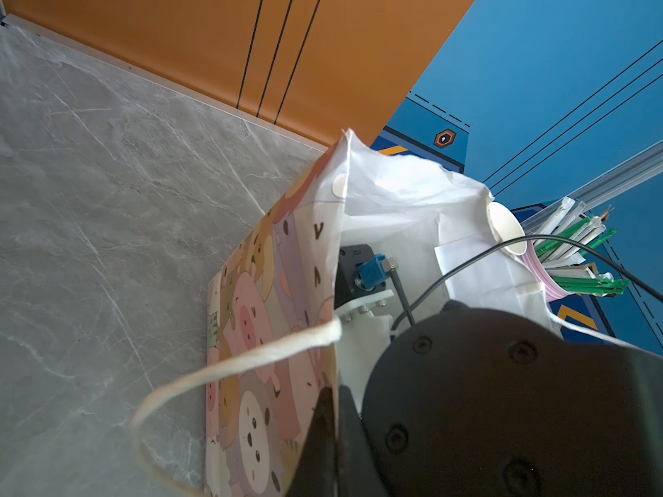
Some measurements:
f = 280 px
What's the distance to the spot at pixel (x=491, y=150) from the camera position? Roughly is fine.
Around 62 cm.

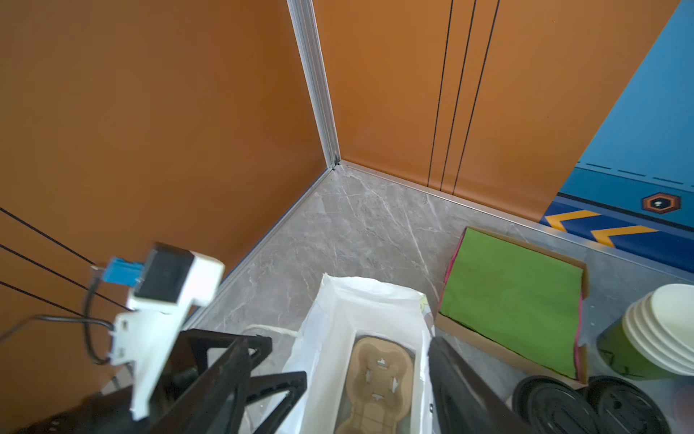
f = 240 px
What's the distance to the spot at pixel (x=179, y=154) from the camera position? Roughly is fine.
Around 48 cm.

